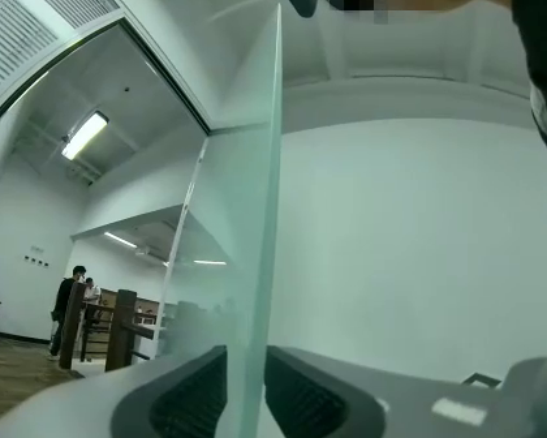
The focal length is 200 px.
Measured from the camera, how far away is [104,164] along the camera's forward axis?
2.644 m

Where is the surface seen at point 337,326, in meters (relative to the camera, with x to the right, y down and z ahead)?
(0.274, 0.426, 0.714)

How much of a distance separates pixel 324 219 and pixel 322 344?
0.570 metres

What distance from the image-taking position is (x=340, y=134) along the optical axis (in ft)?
3.958

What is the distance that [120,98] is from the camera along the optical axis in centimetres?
188.3

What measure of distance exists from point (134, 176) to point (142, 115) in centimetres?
83.1

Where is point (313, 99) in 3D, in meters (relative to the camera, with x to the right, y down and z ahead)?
(0.382, -1.108, 1.744)

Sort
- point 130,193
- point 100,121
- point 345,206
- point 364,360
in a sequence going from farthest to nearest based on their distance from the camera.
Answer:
1. point 130,193
2. point 100,121
3. point 345,206
4. point 364,360

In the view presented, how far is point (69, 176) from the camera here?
238.2 centimetres

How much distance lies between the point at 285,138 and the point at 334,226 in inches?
28.81

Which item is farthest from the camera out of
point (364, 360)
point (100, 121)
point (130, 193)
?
point (130, 193)

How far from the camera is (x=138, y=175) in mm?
2146

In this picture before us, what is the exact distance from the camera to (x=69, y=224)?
2313 mm

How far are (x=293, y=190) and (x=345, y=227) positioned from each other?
35.1cm

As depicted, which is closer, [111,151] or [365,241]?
[365,241]

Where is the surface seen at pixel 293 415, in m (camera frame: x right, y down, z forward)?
(0.013, 0.088, 0.063)

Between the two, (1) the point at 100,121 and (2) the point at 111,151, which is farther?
(2) the point at 111,151

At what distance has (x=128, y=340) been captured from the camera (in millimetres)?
1079

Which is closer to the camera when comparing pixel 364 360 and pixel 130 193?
pixel 364 360

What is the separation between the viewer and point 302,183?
1.106 meters

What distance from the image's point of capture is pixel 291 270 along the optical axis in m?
0.883

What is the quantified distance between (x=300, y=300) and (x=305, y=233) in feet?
1.044

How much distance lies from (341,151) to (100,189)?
3.439 m
